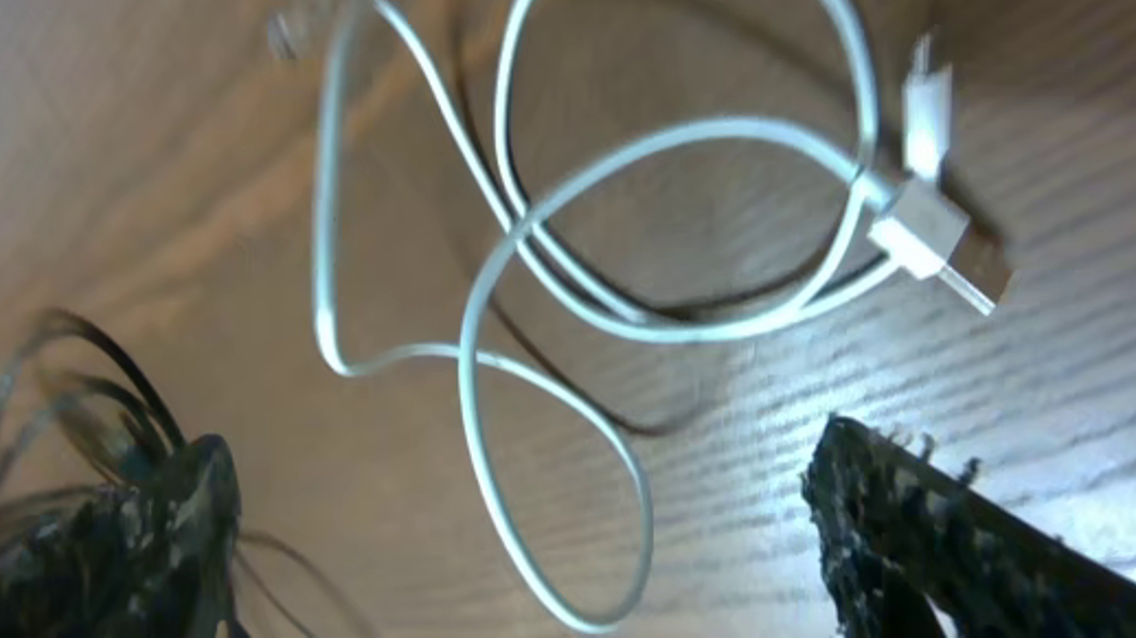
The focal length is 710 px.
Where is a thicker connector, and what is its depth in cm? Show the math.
Position in the image: (924, 231)
Edges: (890, 204), (1001, 296)
Span in pixels = √((1001 - 890)² + (296 - 204)²) = 144 px
True span ≈ 2.9 cm
Distance = focal length · true span / span in pixels = 710 · 2.9 / 144 = 14.3 cm
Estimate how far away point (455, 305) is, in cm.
21.0
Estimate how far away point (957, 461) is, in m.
0.152
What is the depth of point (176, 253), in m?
0.274
